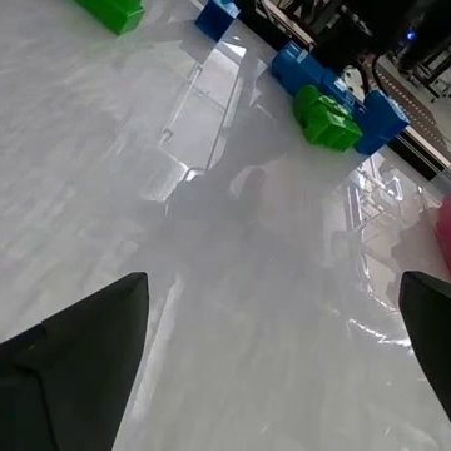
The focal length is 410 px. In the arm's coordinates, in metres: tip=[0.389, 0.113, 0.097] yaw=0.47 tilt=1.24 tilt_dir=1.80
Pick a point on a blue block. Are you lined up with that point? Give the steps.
Blue block: pixel (296, 69)
Where the gripper would land if it went straight down: (118, 415)
Offset right in the picture: about 0.110 m
Offset up in the picture: about 0.404 m
Picture right, in the arm's axes = (cos(yaw), sin(yaw)) = (cos(0.47), sin(0.47)) = (0.892, 0.453)
Picture up, in the arm's axes = (-sin(yaw), cos(yaw)) = (-0.453, 0.892)
Move = offset right * picture right + offset up * picture up = 0.110 * (0.892, 0.453) + 0.404 * (-0.453, 0.892) = (-0.085, 0.410) m
Target = tip + move = (0.389, 0.113) + (-0.085, 0.410) = (0.304, 0.523) m
Distance to move = sqrt((-0.085)^2 + 0.410^2) = 0.419 m
Lined up (within 0.02 m)? 0.419 >= 0.02, so no
